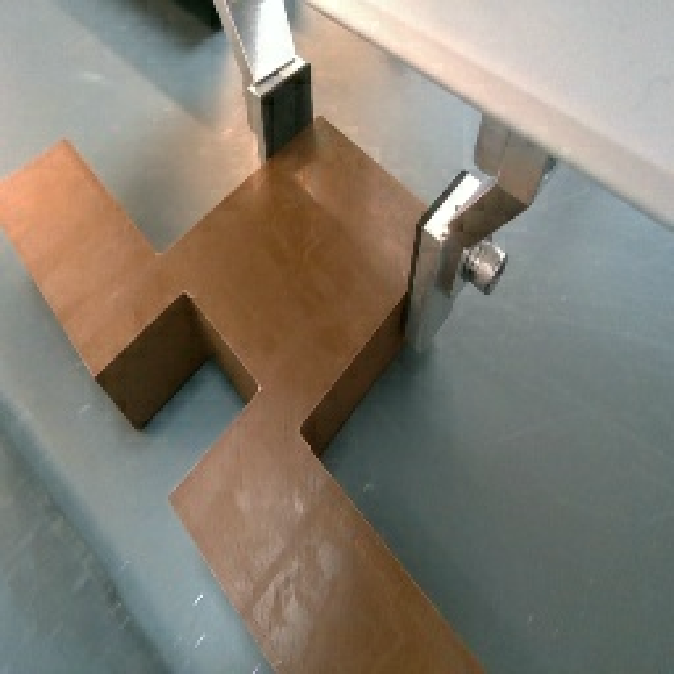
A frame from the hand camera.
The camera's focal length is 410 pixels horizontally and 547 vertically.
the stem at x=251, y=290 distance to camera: 13.3 cm.
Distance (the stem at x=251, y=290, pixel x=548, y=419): 10.6 cm.
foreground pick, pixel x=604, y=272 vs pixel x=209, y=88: Pixel x=604, y=272.
